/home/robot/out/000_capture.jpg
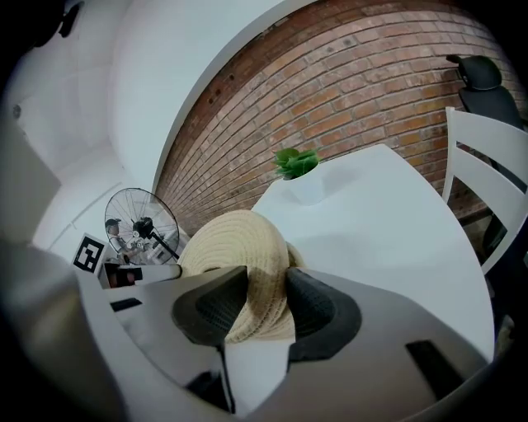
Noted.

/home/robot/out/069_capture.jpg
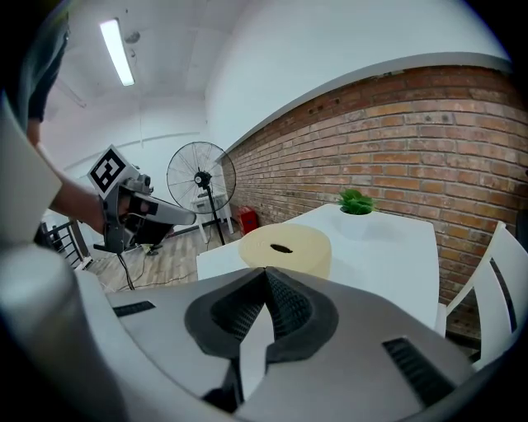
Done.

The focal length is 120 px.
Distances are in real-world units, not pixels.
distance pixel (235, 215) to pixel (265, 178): 148.8 centimetres
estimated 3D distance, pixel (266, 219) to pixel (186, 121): 271.3 centimetres
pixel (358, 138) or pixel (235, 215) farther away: Pixel (235, 215)
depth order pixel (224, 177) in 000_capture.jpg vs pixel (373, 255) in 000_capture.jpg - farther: Pixel (224, 177) in 000_capture.jpg
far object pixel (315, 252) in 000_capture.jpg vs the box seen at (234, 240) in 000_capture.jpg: Pixel (315, 252) in 000_capture.jpg
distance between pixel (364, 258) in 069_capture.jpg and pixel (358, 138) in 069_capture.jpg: 60.0 centimetres
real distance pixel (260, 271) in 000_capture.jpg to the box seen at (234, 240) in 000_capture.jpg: 4.6 centimetres
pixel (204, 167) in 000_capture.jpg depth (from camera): 93.0 centimetres
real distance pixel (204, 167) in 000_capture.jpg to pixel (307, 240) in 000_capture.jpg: 97.3 centimetres
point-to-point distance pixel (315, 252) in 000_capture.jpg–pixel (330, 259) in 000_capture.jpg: 3.6 centimetres
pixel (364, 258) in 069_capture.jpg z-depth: 27.6 centimetres
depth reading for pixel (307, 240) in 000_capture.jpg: 25.3 centimetres
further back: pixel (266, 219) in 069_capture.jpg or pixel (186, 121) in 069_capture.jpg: Pixel (186, 121) in 069_capture.jpg
